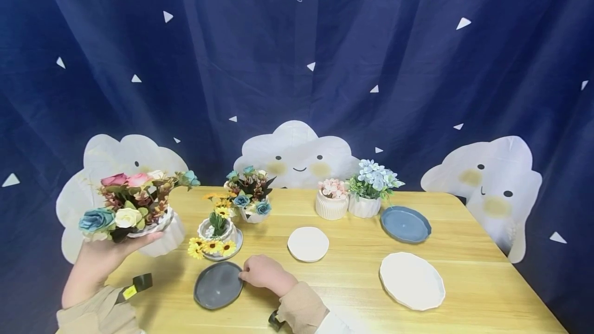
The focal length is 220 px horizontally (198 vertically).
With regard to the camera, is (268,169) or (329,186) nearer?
(329,186)

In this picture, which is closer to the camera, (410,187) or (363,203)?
(363,203)

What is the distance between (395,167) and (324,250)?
366mm

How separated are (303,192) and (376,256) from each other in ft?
1.032

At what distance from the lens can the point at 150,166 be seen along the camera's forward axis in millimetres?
686

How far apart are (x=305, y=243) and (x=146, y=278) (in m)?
0.340

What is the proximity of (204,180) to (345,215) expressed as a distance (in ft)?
1.710

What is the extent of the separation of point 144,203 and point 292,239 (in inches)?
13.97

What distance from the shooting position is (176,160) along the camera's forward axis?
2.398ft

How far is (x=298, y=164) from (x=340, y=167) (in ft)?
0.463

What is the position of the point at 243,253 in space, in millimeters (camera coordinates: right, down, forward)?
(-143, 247, 557)

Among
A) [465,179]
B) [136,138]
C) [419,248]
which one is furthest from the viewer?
[465,179]

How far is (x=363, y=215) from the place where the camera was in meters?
0.650

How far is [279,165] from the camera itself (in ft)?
2.366

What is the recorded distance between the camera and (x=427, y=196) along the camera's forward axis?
738mm

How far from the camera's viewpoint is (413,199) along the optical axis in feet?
2.379

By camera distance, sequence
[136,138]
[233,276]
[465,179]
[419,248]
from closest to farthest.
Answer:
[233,276]
[419,248]
[136,138]
[465,179]

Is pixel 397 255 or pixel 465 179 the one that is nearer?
pixel 397 255

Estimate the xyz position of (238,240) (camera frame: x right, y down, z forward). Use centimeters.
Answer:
(-16.6, 22.1, 59.0)

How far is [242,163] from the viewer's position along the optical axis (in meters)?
0.725

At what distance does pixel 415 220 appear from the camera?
64.6 cm

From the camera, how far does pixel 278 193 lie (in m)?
0.747

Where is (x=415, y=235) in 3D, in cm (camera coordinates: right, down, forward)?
(32.5, 21.3, 60.7)
